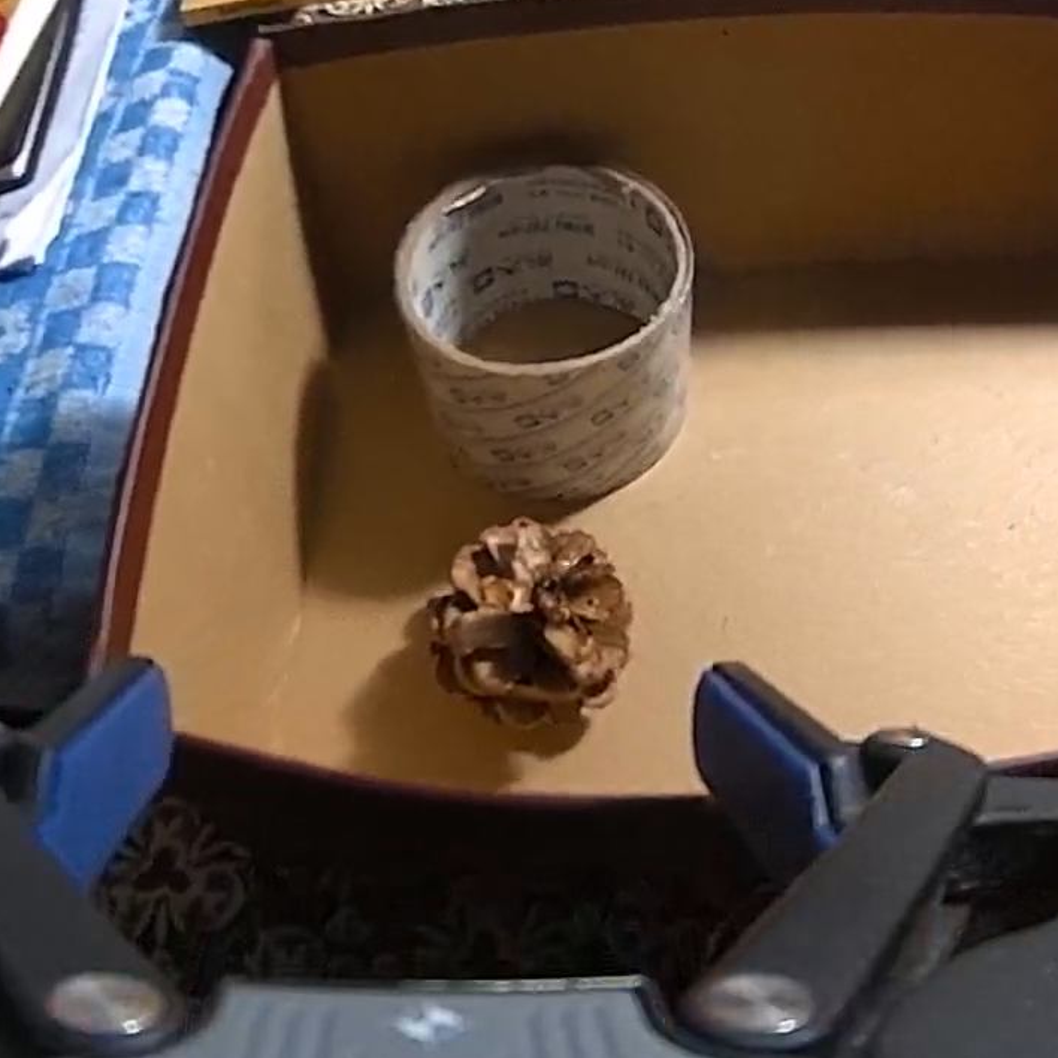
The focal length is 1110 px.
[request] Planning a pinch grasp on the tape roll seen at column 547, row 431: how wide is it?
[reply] Around 72 mm.
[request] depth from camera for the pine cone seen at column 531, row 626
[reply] Around 255 mm.
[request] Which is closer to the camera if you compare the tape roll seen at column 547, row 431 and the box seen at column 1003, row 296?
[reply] The tape roll.
